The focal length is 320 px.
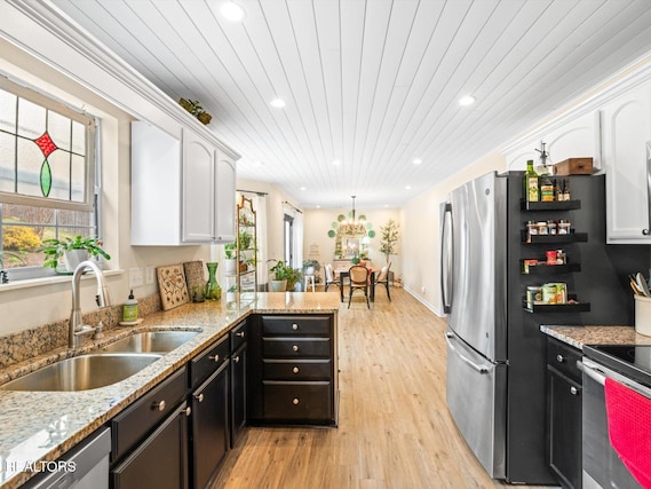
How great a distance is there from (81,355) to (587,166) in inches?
112

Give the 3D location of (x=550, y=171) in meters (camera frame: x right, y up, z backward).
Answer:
(1.42, 0.46, -1.91)

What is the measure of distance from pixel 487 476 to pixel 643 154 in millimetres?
2000

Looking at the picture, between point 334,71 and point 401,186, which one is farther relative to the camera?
point 401,186

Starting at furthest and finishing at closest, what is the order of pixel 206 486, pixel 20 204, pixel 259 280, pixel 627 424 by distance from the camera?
pixel 259 280 → pixel 206 486 → pixel 20 204 → pixel 627 424

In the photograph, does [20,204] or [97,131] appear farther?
[97,131]

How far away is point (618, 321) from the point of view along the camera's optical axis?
1.78 metres

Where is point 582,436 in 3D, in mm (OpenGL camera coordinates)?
(1242, -926, -1463)

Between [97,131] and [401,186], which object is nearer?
[97,131]

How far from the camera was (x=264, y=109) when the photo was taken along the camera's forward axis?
104 inches

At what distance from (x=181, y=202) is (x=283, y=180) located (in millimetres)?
3807

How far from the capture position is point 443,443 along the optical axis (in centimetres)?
216

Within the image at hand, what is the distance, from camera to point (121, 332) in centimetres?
178

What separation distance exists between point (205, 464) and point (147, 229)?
1.40 meters

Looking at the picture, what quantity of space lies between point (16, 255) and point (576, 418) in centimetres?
279

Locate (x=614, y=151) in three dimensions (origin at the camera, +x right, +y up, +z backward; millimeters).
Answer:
(1641, 524, -1712)

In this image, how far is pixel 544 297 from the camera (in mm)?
1733

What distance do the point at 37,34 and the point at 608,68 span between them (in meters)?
2.91

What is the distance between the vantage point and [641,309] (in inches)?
63.6

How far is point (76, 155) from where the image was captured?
178 cm

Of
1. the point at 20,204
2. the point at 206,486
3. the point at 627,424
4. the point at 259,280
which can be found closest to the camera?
the point at 627,424

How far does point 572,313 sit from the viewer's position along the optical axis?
5.85 feet

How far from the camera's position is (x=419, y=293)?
7534 millimetres
